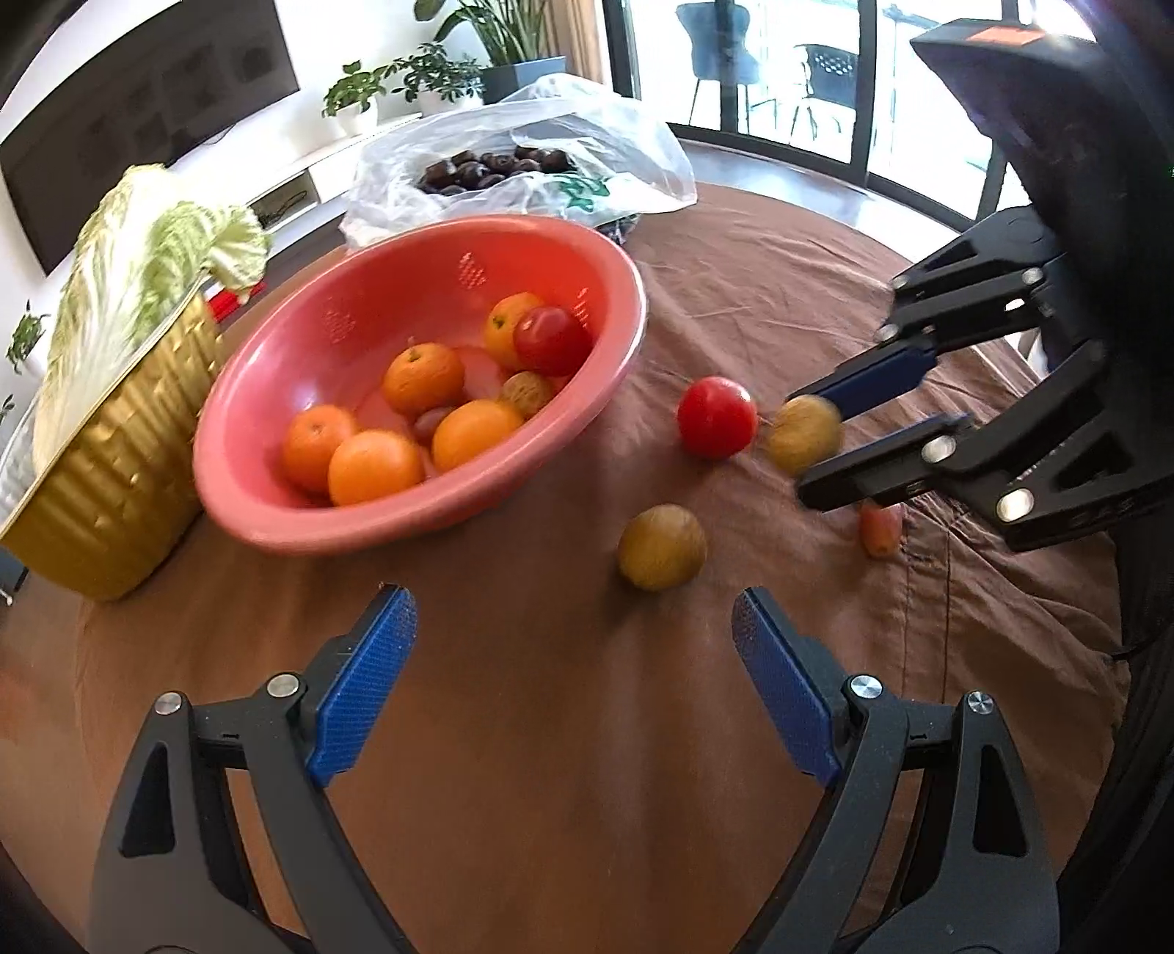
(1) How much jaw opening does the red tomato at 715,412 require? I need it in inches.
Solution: That'd be about 1.2 in.
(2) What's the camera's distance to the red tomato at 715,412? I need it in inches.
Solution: About 6.1 in.
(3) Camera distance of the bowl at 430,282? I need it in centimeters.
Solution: The depth is 22.5 cm.
